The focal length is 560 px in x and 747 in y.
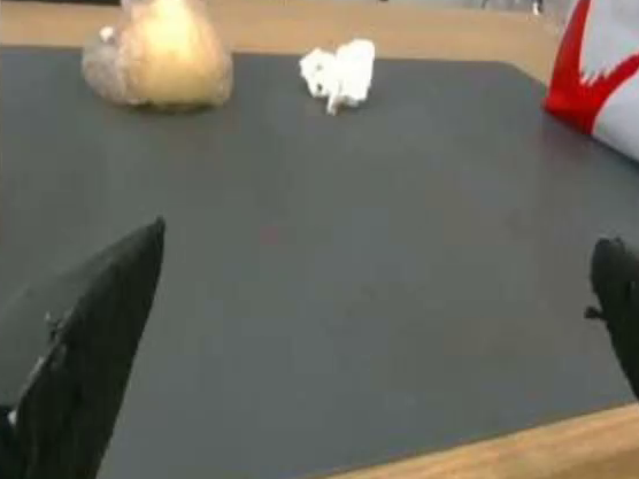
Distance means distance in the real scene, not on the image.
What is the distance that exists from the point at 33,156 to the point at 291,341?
0.647 ft

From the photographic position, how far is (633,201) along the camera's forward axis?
36.6 cm

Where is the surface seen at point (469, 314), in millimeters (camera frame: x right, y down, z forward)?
(69, 26, 253)

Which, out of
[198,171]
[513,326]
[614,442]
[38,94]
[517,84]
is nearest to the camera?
[614,442]

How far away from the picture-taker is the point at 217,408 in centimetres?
19.6

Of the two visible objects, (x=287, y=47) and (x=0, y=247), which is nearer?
(x=0, y=247)

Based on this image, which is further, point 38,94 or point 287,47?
point 287,47

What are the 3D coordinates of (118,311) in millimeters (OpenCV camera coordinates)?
(-38, 10, 106)

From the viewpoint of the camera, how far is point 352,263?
275 mm

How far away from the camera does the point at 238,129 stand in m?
0.390

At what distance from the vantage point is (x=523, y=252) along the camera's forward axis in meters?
0.302

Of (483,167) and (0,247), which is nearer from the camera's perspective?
(0,247)

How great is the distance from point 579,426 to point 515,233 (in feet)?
0.408

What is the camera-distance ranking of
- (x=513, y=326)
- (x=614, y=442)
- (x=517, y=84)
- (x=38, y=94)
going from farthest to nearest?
1. (x=517, y=84)
2. (x=38, y=94)
3. (x=513, y=326)
4. (x=614, y=442)

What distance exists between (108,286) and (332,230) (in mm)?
203

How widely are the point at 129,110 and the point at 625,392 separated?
1.079 ft

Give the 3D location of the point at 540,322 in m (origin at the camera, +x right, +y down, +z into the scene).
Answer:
(0.102, 0.029, 0.253)

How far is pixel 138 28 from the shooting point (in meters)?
0.378

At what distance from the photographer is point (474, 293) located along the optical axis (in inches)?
10.49

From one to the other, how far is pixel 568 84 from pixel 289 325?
1.154ft

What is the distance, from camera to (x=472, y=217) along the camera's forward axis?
0.327m

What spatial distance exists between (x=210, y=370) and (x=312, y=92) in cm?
27.9

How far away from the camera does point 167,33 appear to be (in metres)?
0.377
